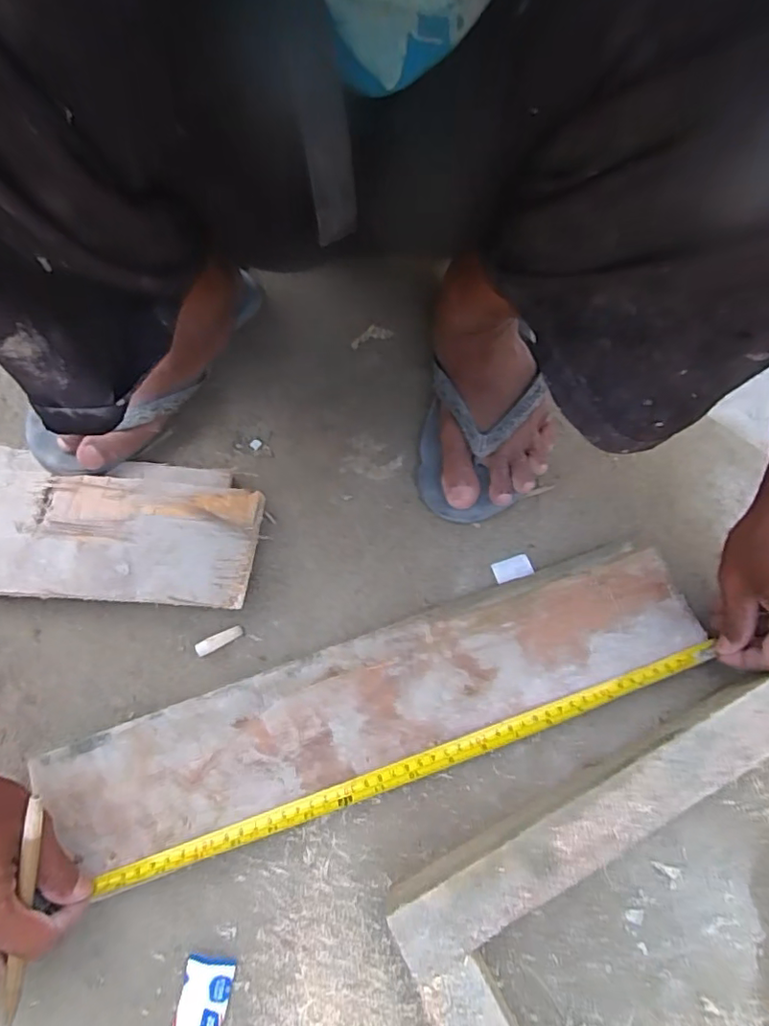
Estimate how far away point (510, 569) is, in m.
0.454
